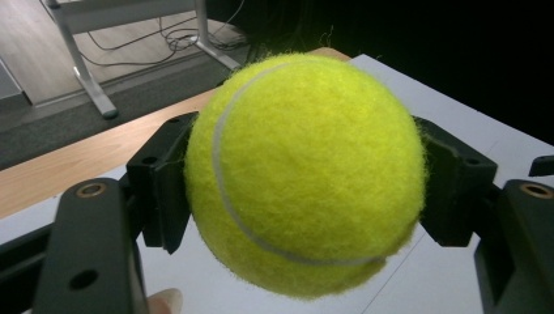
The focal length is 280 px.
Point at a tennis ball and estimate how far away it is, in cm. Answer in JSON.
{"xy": [305, 158], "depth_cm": 5.0}
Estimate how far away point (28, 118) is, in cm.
137.1
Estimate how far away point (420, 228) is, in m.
0.32
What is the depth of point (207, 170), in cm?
5.7
